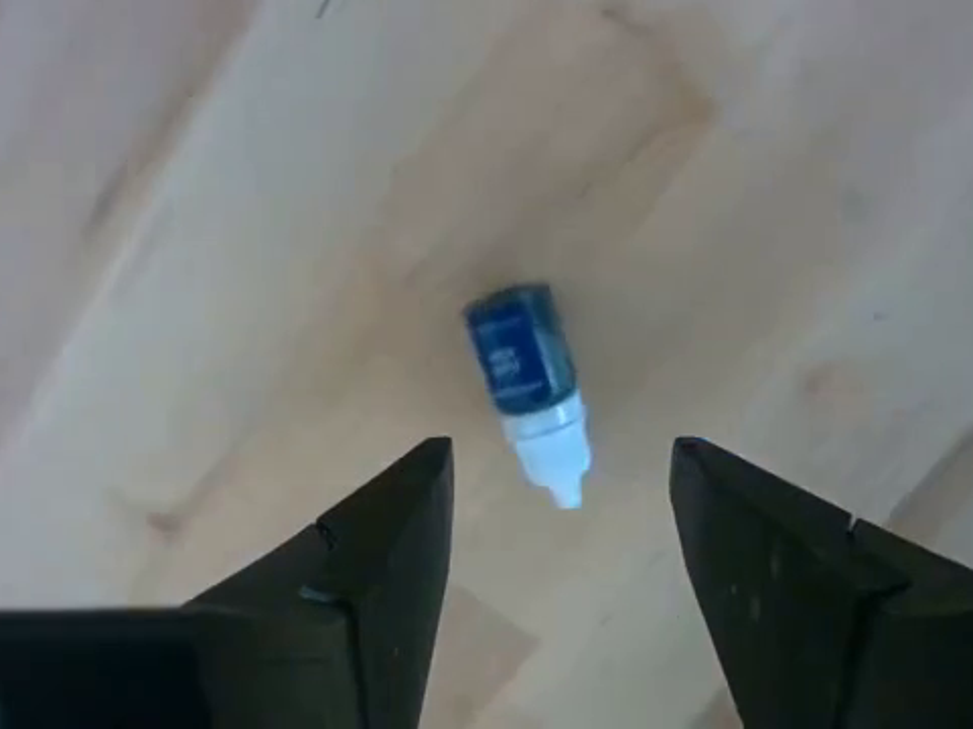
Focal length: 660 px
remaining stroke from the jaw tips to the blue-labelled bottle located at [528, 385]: 2.6 centimeters
